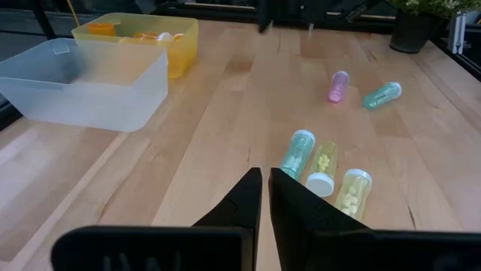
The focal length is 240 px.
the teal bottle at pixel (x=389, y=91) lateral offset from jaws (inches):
8.5 to the right
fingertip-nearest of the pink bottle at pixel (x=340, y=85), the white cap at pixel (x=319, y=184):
white cap
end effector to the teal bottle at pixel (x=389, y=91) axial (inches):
11.1
